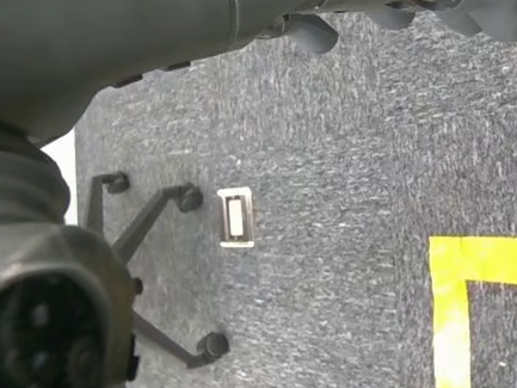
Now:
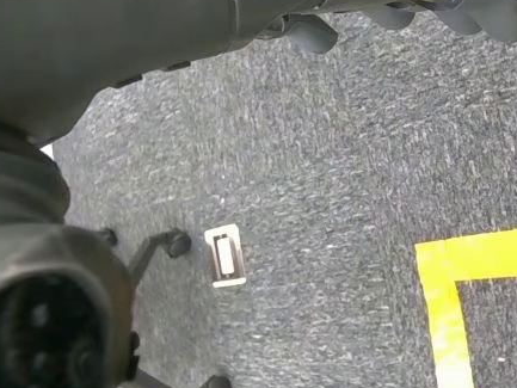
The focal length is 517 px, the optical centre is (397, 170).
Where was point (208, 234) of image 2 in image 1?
[221, 193]
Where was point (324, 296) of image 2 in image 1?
[330, 273]
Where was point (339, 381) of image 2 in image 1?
[336, 357]
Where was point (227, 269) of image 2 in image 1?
[236, 230]
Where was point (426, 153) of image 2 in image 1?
[453, 147]
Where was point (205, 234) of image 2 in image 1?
[218, 193]
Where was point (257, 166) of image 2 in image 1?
[277, 133]
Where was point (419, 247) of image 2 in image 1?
[433, 240]
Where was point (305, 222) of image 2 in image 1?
[319, 197]
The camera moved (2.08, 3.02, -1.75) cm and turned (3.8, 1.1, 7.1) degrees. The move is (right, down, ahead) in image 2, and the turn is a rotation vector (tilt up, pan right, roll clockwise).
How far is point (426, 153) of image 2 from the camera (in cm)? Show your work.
Same point in image 1: (453, 147)
Lens distortion: small
Corrected for the turn = (453, 147) rotated by (-3.8, -1.1, -7.1) degrees = (442, 175)
Shift in y = 175 − 153 = 22 px
Pixels from centre = 175 − 170 = 5 px
Depth = (focal length × move down − pixels from centre × move ahead) / shift = (517 × 3.02 − 5 × (-1.75)) / 22 = (1561.34 − (-8.75)) / 22 = 1570.09 / 22 = 71.4 cm
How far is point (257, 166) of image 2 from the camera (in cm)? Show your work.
Same point in image 1: (277, 133)
Lens distortion: small
Corrected for the turn = (277, 133) rotated by (-3.8, -1.1, -7.1) degrees = (265, 183)
Shift in y = 183 − 166 = 17 px
Pixels from centre = 183 − 170 = 13 px
Depth = (focal length × move down − pixels from centre × move ahead) / shift = (517 × 3.02 − 13 × (-1.75)) / 17 = (1561.34 − (-22.75)) / 17 = 1584.09 / 17 = 93.2 cm
